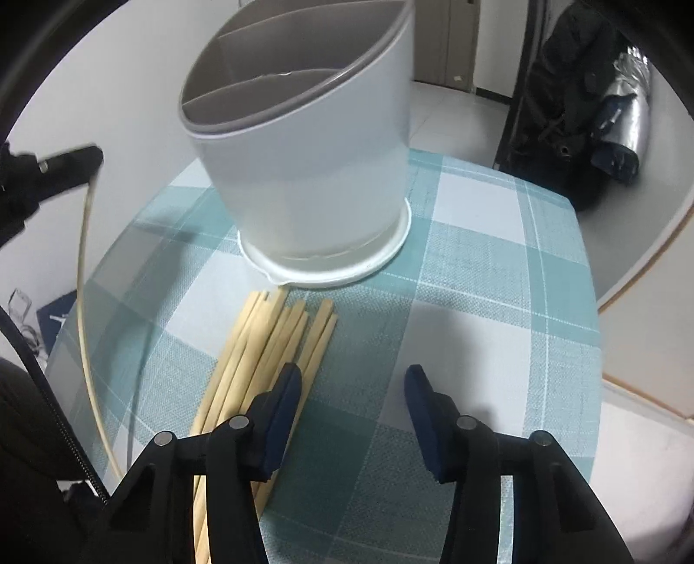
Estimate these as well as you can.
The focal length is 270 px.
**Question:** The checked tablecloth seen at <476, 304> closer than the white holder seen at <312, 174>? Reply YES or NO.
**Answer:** NO

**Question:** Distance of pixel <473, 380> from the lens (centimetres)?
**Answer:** 12.3 cm

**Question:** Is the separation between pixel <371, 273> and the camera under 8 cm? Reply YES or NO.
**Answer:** NO

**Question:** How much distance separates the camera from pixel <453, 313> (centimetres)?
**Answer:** 14.3 cm

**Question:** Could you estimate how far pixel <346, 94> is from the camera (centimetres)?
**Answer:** 6.5 cm

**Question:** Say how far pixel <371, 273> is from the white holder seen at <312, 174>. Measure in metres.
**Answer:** 0.080 m

